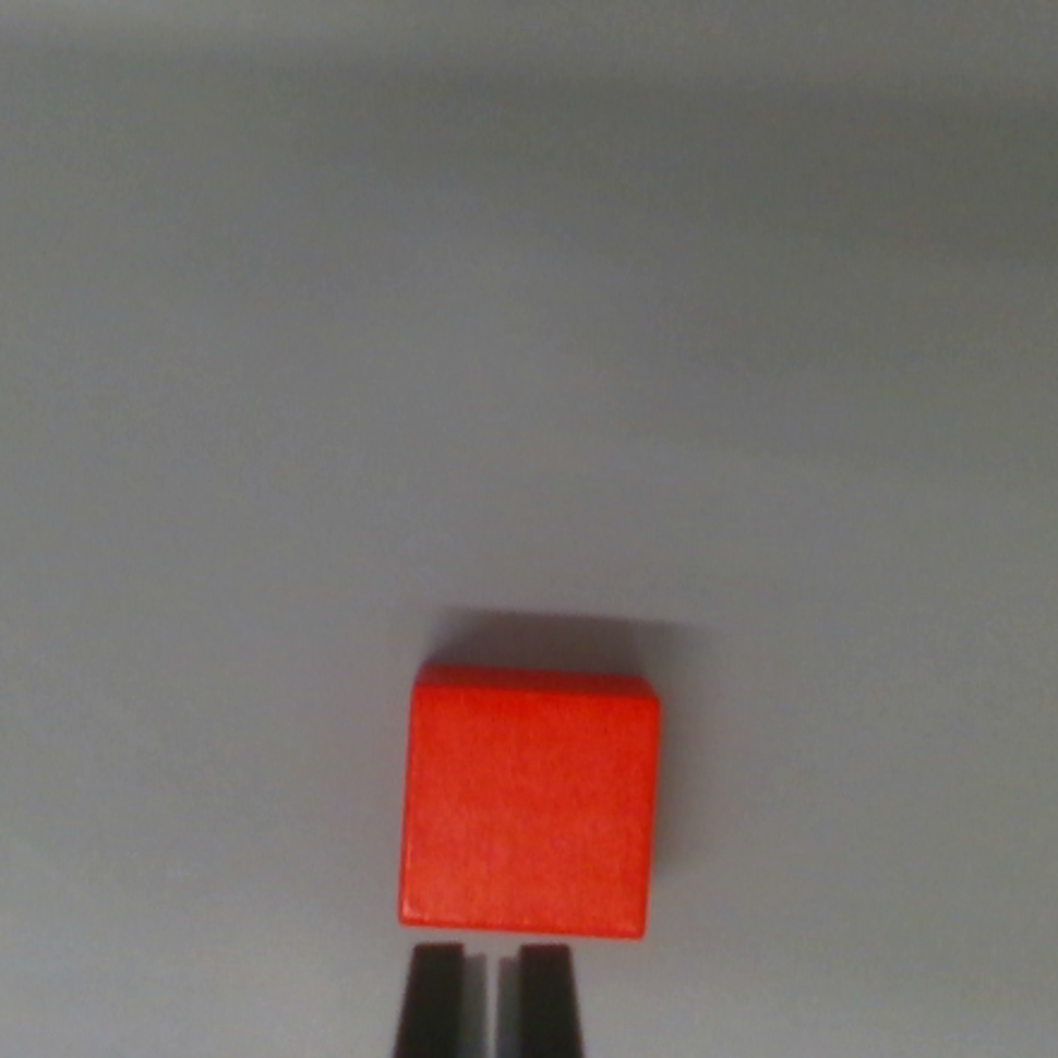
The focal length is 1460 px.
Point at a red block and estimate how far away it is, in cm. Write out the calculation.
Position in the image: (531, 764)
Edge pixels: (522, 931), (537, 672)
Span in the image = √((537 − 522)² + (931 − 672)²) = 259 px
Physical span ≈ 4.5 cm
Distance = focal length × physical span / span in the image = 1460 × 4.5 / 259 = 25.4 cm
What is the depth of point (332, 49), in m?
0.268
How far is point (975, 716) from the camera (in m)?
0.278
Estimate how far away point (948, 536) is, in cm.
27.5
